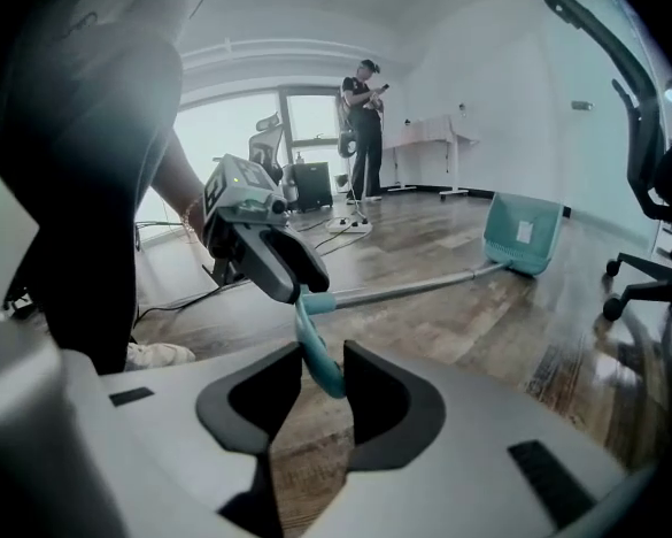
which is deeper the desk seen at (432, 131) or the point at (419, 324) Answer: The desk seen at (432, 131).
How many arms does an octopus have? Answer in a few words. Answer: Eight arms
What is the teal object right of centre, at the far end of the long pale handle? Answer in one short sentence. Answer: It is a dustpan.
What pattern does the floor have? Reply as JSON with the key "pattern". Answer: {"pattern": "wood grain planks"}
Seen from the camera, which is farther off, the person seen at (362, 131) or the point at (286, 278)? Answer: The person seen at (362, 131).
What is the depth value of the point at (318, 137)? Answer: 2.24 m.
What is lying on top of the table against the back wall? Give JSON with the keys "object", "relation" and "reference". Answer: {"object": "pale cloth", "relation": "on", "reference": "table"}
